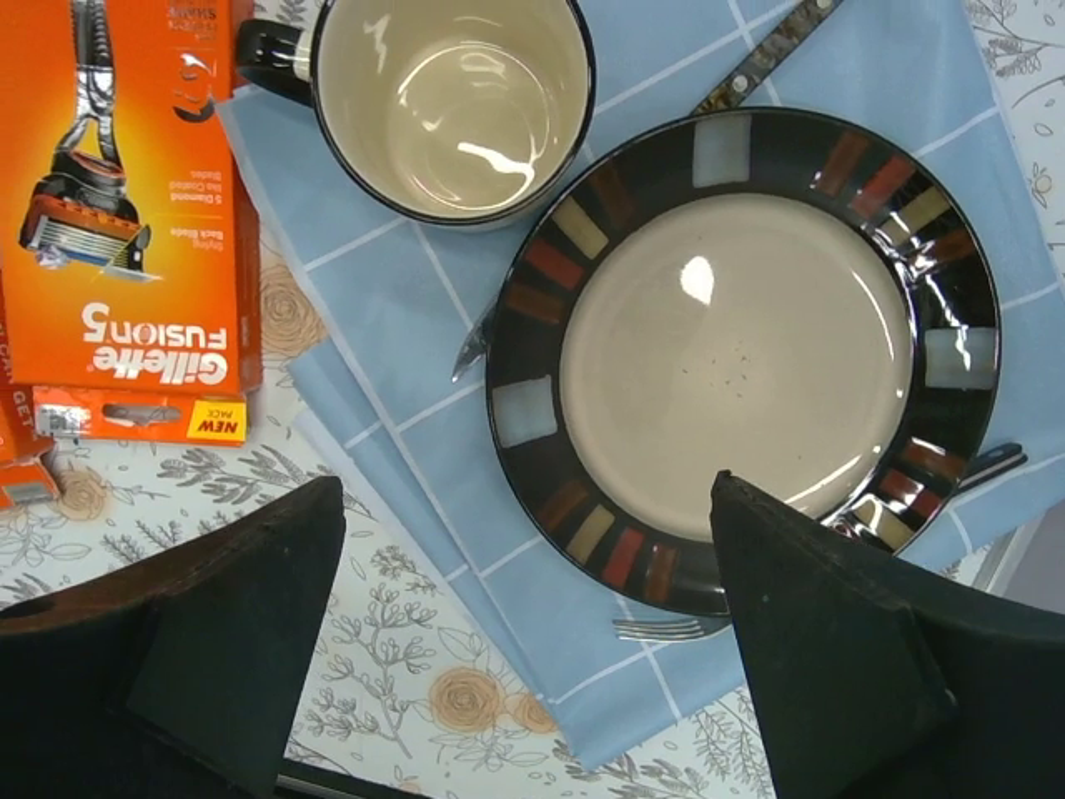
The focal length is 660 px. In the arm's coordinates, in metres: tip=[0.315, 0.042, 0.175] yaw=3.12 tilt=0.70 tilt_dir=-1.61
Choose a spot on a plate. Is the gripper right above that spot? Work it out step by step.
Plate: at (752, 298)
Spot straight below the gripper: (525, 394)
Error right in the picture ≈ 0.101 m
Error up in the picture ≈ 0.042 m
Picture right, in the arm's axes = (cos(yaw), sin(yaw)) = (cos(3.12), sin(3.12)) = (-1.000, 0.022)
Picture up, in the arm's axes = (-sin(yaw), cos(yaw)) = (-0.022, -1.000)
Move = error right · picture right + error up · picture up = 0.101 · (-1.000, 0.022) + 0.042 · (-0.022, -1.000) = (-0.102, -0.040) m
Goal = tip + move = (0.315, 0.042) + (-0.102, -0.040) = (0.213, 0.002) m
Length of the move = √((-0.102)² + (-0.040)²) = 0.110 m
Lined up (within 0.02 m)? 0.110 ≥ 0.02, so no
